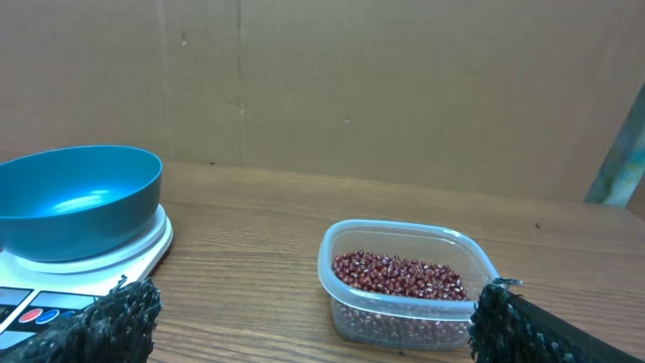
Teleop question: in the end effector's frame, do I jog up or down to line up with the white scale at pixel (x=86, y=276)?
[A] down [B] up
A
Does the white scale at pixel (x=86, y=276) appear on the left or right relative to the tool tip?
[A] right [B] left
B
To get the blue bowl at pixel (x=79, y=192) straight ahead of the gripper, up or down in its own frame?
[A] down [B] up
A
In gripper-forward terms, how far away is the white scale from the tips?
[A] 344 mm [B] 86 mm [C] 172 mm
C
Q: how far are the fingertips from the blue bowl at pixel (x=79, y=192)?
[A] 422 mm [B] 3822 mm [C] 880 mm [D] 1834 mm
A
